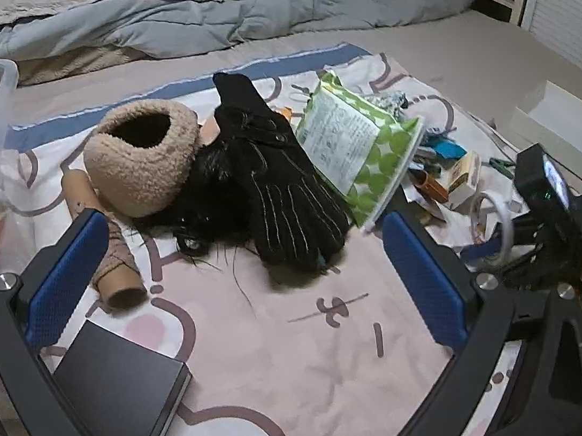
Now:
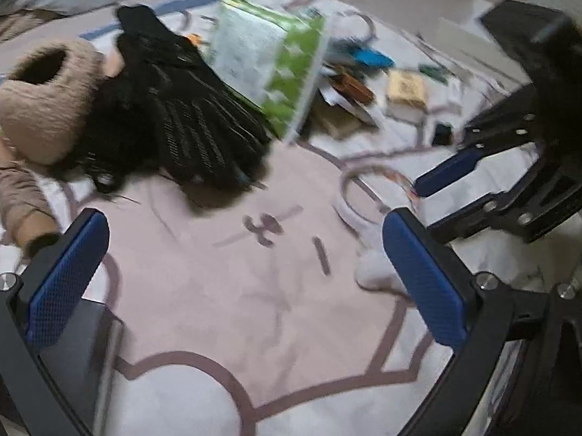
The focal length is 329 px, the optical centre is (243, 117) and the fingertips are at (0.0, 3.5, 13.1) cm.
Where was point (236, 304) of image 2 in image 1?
[298, 373]
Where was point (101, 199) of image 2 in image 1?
[185, 261]
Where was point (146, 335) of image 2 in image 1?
[211, 390]
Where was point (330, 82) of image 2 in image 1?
[411, 179]
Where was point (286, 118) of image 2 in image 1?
[368, 210]
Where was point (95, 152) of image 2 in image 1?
[187, 219]
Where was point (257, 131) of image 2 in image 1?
[340, 219]
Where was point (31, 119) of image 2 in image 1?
[128, 179]
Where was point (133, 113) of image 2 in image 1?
[227, 186]
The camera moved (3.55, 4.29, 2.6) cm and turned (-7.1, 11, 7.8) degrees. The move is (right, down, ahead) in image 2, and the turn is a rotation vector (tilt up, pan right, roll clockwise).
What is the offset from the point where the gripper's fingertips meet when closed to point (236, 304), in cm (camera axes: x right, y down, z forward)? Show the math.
In image 1: (298, 373)
Lens distortion: too large to triangulate
Estimated depth ≈ 22.3 cm
Right of the camera ≈ -0.5 cm
Down from the camera ≈ 14.3 cm
From the fingertips = (right, down, depth) - fingertips = (-0.5, 14.3, 22.3) - (0.0, 3.5, 13.1) = (-0.5, 10.8, 9.2) cm
Between the fingers? no
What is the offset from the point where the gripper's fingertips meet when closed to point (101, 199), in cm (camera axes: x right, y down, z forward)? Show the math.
In image 1: (185, 261)
Lens distortion: too large to triangulate
Estimated depth ≈ 29.8 cm
Right of the camera ≈ -14.0 cm
Down from the camera ≈ 8.2 cm
From the fingertips = (right, down, depth) - fingertips = (-14.0, 8.2, 29.8) - (0.0, 3.5, 13.1) = (-14.0, 4.7, 16.7) cm
Between the fingers? no
